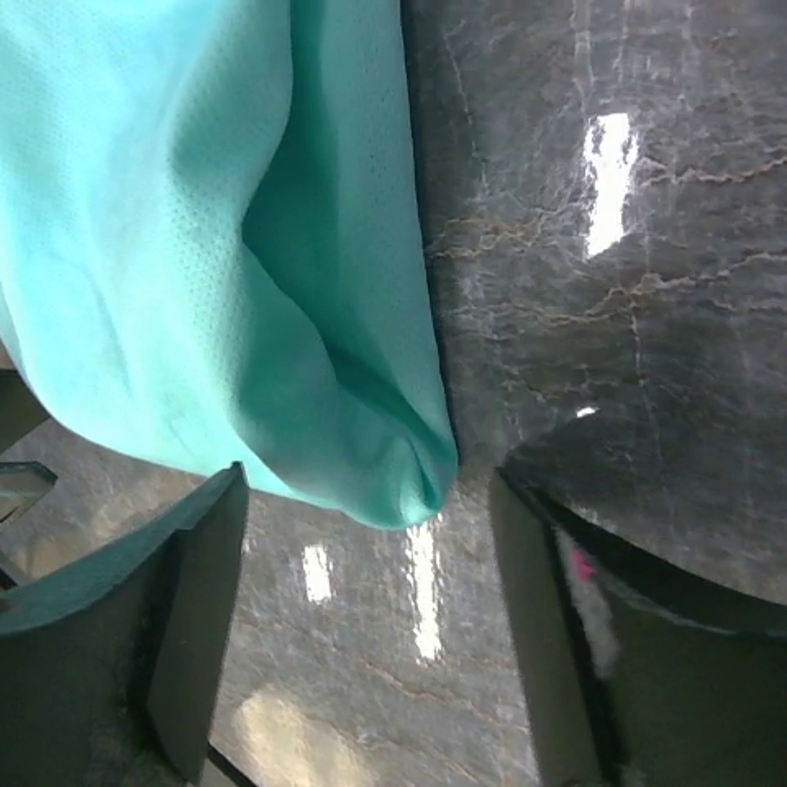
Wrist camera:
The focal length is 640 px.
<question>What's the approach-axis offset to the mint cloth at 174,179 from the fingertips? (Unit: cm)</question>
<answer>3.5 centimetres</answer>
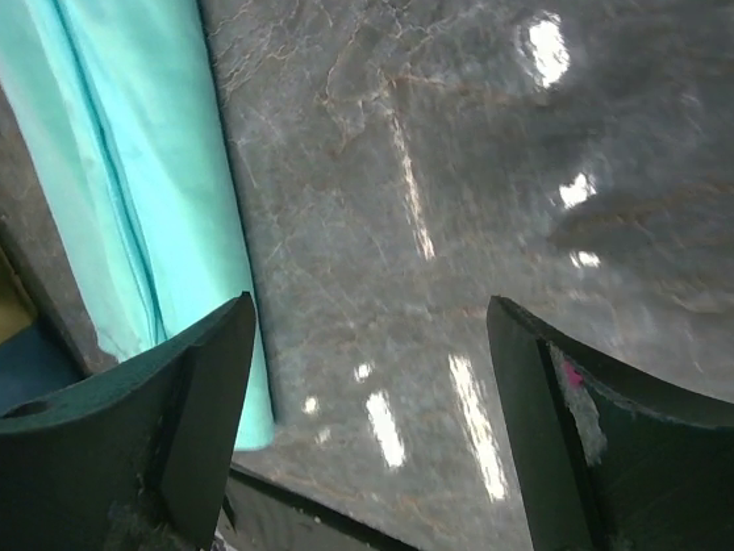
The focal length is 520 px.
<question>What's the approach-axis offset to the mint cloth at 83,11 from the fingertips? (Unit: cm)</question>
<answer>12.7 centimetres</answer>
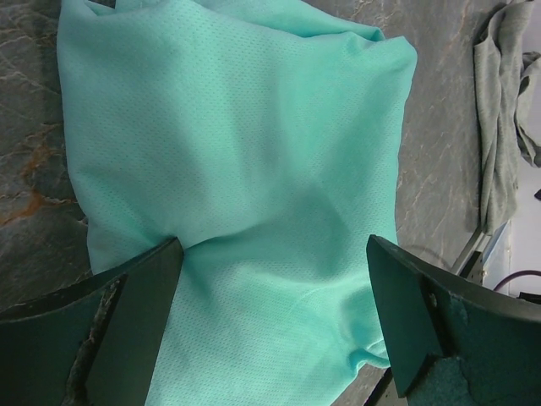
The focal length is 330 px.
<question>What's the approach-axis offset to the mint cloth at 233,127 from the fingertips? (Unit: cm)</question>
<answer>2.6 centimetres</answer>
